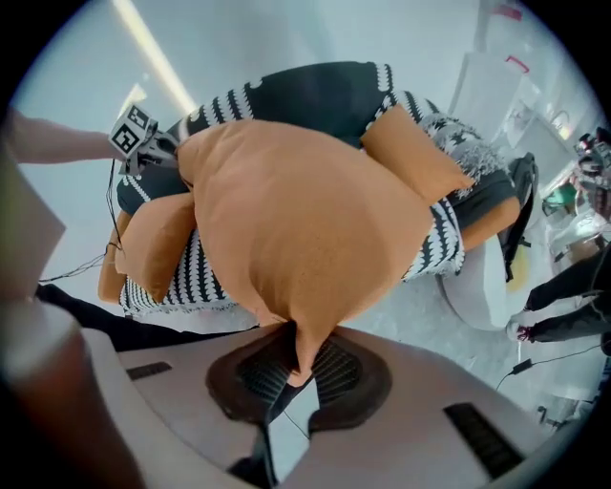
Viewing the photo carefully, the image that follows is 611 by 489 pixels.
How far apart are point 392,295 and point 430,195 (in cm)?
46.1

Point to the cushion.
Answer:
(297, 230)

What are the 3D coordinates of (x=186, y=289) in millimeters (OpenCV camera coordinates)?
(-368, 124, 352)

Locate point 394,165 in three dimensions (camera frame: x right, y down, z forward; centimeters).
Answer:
(20.6, -19.9, 28.6)

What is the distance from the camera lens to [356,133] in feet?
1.509

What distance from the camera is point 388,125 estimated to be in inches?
11.77

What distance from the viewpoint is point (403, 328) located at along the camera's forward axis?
0.520m

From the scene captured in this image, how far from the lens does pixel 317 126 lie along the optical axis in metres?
0.440

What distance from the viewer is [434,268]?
313 mm

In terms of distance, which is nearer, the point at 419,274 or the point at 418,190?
the point at 418,190

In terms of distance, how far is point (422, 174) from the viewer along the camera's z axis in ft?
0.774

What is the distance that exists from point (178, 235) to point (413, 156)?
2.232ft

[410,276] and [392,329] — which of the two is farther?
[392,329]

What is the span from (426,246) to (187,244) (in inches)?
26.98

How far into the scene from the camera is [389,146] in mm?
293

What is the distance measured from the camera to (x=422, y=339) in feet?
1.590

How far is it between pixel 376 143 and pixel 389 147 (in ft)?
0.172

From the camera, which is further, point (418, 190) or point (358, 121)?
point (358, 121)
